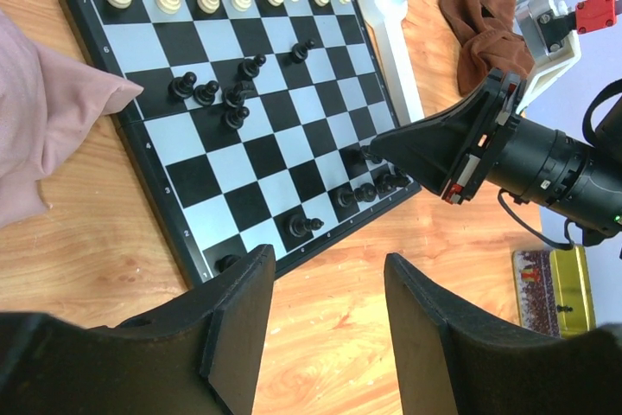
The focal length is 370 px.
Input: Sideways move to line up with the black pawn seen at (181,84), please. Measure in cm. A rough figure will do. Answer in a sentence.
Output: Measured sideways from the fingers, the position of the black pawn seen at (181,84) is 10 centimeters left.
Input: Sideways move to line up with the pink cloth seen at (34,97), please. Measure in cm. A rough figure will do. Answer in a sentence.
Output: Measured sideways from the fingers, the position of the pink cloth seen at (34,97) is 12 centimeters left.
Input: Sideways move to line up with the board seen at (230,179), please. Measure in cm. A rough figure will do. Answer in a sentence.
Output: Measured sideways from the fingers, the position of the board seen at (230,179) is 8 centimeters left.
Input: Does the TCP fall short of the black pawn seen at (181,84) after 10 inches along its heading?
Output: No.
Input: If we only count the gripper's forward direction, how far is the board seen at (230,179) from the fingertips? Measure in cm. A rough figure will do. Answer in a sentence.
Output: Measured along the approach axis, the fingertips are short of the board seen at (230,179) by 12 centimeters.
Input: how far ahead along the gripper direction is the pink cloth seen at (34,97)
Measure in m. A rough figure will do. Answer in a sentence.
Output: Ignoring sideways offset, the pink cloth seen at (34,97) is ahead of the fingertips along the approach axis by 0.05 meters.
